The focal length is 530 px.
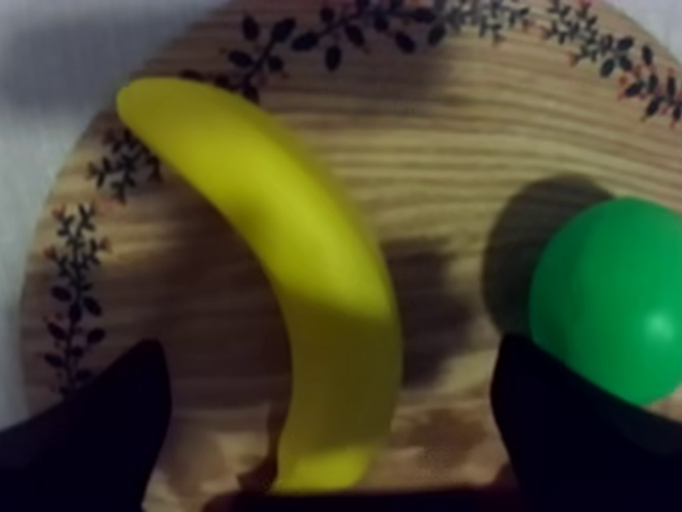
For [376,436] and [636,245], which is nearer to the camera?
[636,245]

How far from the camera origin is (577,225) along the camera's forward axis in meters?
0.151

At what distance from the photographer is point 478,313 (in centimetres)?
19.4

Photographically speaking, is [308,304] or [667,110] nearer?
[308,304]

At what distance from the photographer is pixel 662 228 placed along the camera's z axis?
13.7cm

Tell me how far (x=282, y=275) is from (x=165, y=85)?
0.063 m

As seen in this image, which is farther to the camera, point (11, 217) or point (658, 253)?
point (11, 217)

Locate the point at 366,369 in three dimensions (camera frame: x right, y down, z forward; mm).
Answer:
(8, 33, 150)

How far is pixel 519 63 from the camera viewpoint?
0.553 feet

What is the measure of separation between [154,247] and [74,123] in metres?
0.054

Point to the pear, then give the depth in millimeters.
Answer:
[622, 298], 134 millimeters

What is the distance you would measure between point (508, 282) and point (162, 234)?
12.6cm

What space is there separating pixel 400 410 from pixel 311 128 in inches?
4.38

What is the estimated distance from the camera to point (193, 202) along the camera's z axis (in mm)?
168

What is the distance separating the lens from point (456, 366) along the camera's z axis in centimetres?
19.8

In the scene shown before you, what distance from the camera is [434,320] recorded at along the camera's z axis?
192 mm

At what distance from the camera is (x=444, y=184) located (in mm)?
179

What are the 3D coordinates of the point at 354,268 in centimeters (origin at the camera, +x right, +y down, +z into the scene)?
(0.4, 0.3, 14.1)

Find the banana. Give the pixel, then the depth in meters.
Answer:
(291, 274), 0.141 meters
